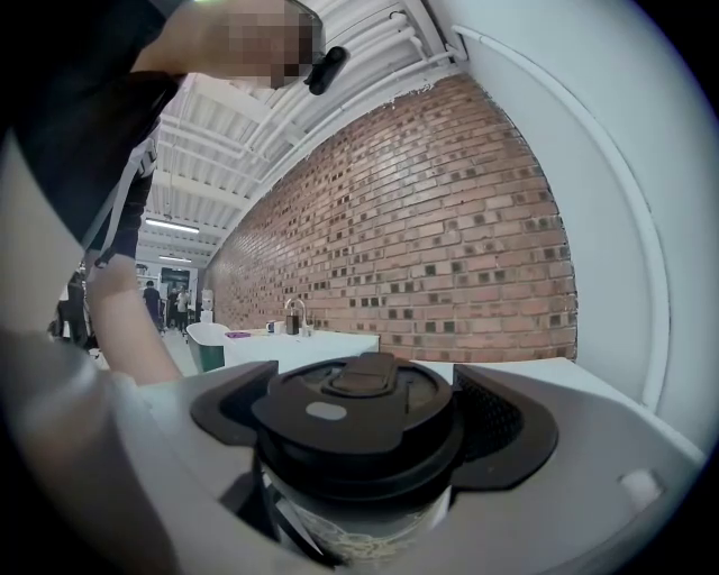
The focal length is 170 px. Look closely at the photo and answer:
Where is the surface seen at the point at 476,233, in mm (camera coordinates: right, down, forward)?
(459, -201, 602)

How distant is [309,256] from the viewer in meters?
1.190

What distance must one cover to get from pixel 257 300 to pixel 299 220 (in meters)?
1.003

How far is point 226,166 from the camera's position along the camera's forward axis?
1517 mm

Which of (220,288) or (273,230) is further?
(220,288)

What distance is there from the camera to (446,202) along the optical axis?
26.73 inches

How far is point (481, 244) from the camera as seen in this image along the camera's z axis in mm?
590

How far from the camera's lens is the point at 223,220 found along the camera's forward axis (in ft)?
10.264

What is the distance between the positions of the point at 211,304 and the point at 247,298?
274.4 centimetres

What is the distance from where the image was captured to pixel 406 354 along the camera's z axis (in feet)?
2.388

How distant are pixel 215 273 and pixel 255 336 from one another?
411.6 centimetres

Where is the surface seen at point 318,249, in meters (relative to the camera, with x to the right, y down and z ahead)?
(-0.308, -0.226, 1.138)

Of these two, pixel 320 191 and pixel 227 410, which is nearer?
pixel 227 410

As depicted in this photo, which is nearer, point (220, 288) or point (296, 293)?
point (296, 293)

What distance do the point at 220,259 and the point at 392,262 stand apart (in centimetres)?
427.1

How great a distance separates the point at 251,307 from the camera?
179.1 cm

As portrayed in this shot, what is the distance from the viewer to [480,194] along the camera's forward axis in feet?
1.949
